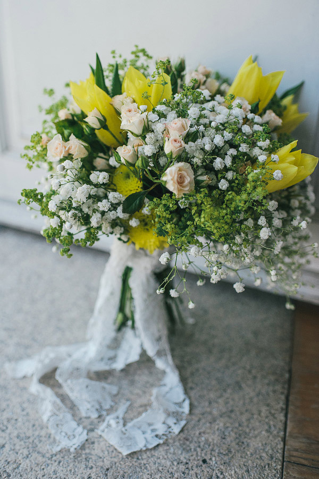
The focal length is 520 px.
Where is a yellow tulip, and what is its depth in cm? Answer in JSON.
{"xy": [102, 104], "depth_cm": 52.4}
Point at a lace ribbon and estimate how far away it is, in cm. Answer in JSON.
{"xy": [112, 358], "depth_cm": 67.7}
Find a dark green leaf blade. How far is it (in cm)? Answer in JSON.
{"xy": [100, 76], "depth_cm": 54.5}
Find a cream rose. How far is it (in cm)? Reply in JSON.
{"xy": [179, 179], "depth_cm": 47.0}
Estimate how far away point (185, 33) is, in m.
0.660
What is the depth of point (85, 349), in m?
0.670
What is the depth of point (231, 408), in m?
0.628
